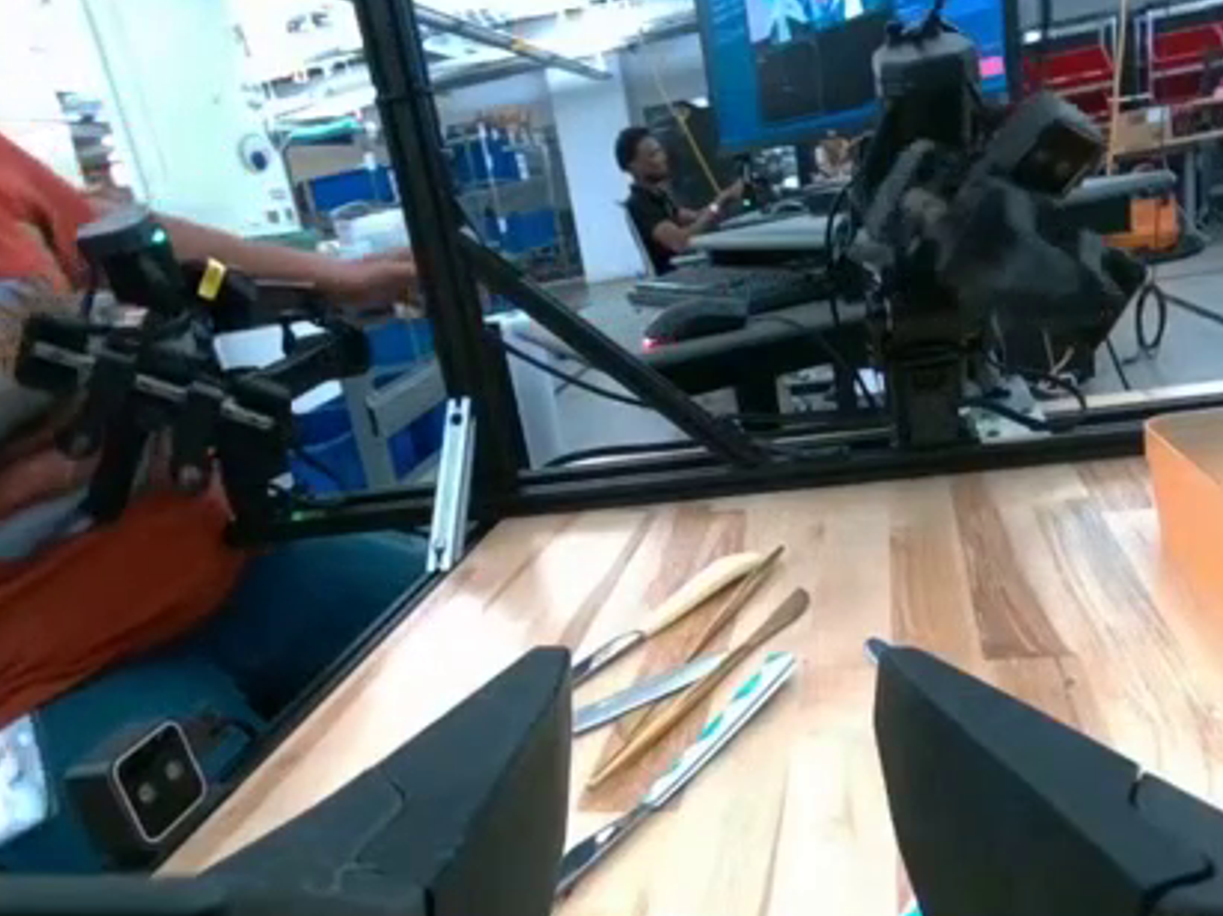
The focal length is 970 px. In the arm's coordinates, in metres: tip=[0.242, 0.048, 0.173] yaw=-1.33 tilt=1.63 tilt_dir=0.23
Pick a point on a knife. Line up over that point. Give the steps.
Knife: pixel (766, 682)
Going straight down, the gripper lands: below the image
Offset right in the image ≈ 0.020 m
Offset up in the image ≈ 0.306 m
Image right, in the arm's axes = (cos(yaw), sin(yaw)) = (cos(-1.33), sin(-1.33)) = (0.238, -0.971)
Image up, in the arm's axes = (-sin(yaw), cos(yaw)) = (0.971, 0.238)
Move = offset right · image right + offset up · image up = 0.020 · (0.238, -0.971) + 0.306 · (0.971, 0.238) = (0.302, 0.053) m
Target = tip + move = (0.242, 0.048) + (0.302, 0.053) = (0.544, 0.101) m
Distance to move = √(0.302² + 0.053²) = 0.307 m
Lined up before moving (within 0.02 m)? 0.307 ≥ 0.02, so no
